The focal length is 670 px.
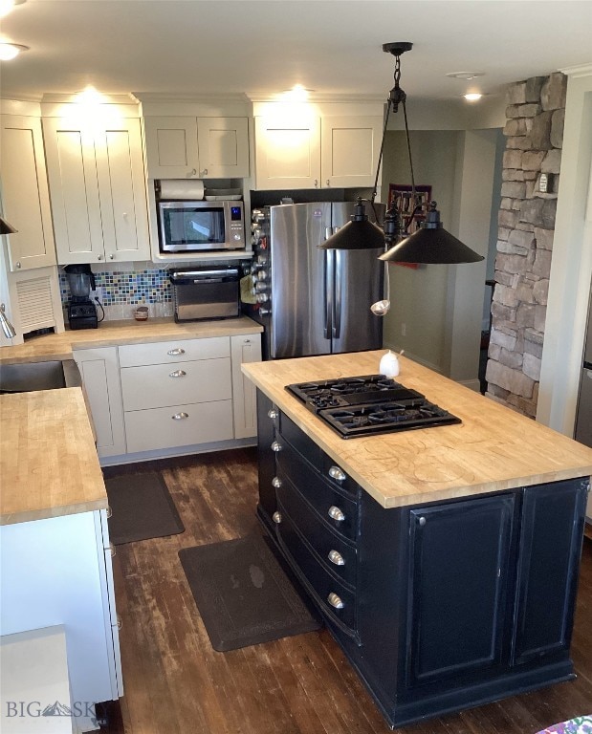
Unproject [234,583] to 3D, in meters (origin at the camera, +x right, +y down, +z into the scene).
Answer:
(-0.30, 1.05, 3.27)

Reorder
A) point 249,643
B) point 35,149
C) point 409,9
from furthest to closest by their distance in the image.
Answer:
point 35,149
point 249,643
point 409,9

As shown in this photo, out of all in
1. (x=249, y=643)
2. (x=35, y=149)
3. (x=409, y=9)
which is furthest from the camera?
(x=35, y=149)

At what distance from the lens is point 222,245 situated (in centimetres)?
471

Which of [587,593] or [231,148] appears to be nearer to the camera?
[587,593]

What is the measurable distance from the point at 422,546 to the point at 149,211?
3.13 metres

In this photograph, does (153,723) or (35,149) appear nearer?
(153,723)

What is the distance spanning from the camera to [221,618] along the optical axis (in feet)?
9.89

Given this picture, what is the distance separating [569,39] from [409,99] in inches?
91.6

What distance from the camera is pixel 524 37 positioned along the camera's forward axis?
2.59 metres

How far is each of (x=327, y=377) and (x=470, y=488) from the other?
1.35 metres

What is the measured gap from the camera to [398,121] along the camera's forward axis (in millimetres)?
5371

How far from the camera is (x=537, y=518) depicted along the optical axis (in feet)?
7.88

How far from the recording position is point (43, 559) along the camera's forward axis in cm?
221

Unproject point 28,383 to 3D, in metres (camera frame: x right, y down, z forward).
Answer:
(-1.58, 0.10, 3.98)

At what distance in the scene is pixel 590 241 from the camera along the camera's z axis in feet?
11.5

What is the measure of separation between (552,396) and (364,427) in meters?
1.63

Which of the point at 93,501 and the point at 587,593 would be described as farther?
the point at 587,593

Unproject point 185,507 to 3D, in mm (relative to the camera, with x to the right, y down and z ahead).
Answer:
(-670, 847, 4070)

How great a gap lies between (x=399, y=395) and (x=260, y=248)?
185 centimetres

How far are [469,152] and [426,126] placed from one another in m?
0.44

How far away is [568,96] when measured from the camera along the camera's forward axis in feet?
11.3

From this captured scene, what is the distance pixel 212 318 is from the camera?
4.88m
